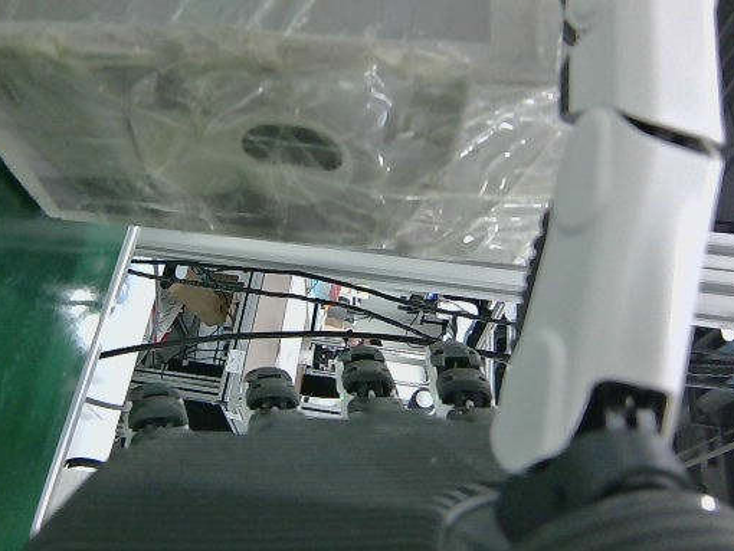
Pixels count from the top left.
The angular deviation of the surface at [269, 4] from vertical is 6 degrees.
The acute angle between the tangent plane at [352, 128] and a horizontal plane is 88 degrees.
